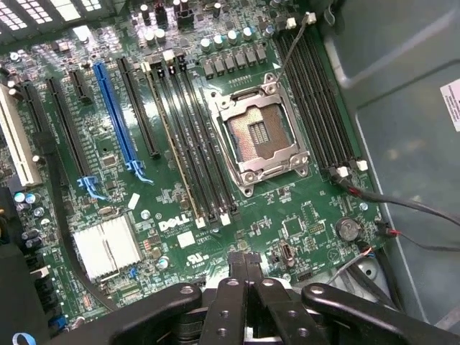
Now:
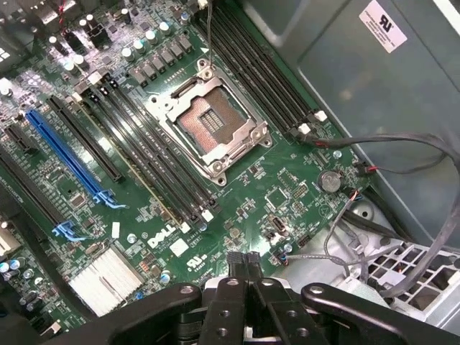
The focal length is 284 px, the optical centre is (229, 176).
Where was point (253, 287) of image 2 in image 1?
on the gripper
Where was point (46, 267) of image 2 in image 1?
[58, 212]
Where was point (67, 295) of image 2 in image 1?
[67, 245]
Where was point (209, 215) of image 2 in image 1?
[227, 219]
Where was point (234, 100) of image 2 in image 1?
[286, 122]
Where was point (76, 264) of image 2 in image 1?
[85, 219]
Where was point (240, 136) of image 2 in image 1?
[280, 156]
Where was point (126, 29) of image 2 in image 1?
[211, 21]
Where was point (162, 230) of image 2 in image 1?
[176, 217]
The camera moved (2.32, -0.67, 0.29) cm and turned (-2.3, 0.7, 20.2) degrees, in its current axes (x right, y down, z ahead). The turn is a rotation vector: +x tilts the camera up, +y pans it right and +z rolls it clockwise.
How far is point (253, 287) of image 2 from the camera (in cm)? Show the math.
Same point in image 1: it moves with the camera, so can't triangulate
Estimated depth: about 11.2 cm
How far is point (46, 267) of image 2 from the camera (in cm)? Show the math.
Same point in image 1: (58, 212)
Lens distortion: small
Corrected for the turn = (58, 212) rotated by (2.3, -0.7, -20.2) degrees = (76, 258)
Parallax in x = 76 - 46 = 30 px
Pixels from centre = 76 - 229 = -153 px
Depth = (focal length * move right - pixels from centre * move ahead) / parallax = (284 * 2.32 - (-153) * 0.29) / 30 = (658.88 - (-44.37)) / 30 = 703.25 / 30 = 23.4 cm
